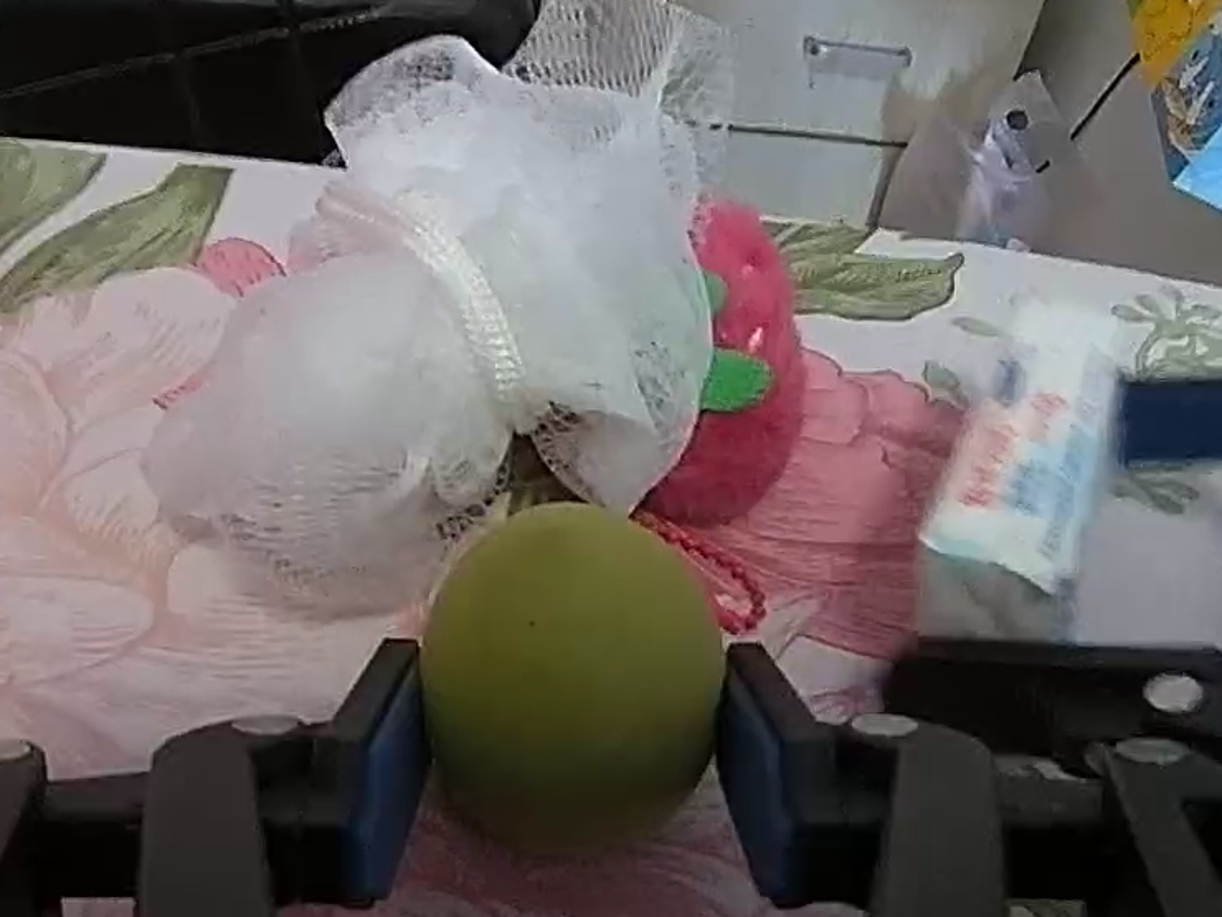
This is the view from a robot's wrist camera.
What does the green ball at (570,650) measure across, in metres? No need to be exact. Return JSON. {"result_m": 0.03}
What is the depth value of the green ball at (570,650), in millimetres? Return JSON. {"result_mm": 129}
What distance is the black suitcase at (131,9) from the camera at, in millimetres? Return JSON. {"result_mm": 644}
